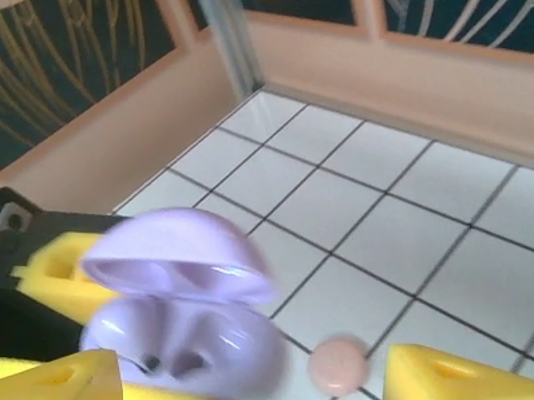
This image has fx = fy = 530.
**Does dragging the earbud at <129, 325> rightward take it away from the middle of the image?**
no

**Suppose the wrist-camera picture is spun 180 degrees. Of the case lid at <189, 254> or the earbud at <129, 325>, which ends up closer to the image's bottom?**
the case lid

